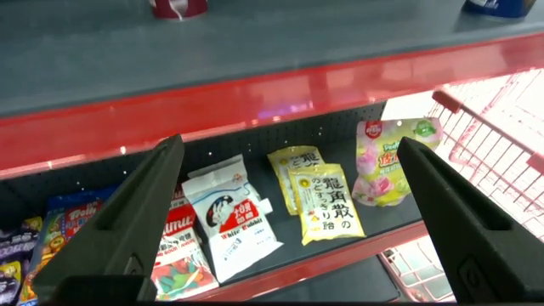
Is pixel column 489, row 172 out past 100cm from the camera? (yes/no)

No.

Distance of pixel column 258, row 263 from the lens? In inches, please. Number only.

20.6

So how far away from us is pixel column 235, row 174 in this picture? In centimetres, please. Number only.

60.2

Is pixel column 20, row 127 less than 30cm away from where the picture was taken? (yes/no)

Yes.

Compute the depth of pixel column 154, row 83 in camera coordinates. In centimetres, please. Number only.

20.6

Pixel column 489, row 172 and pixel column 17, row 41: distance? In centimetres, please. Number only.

74.0

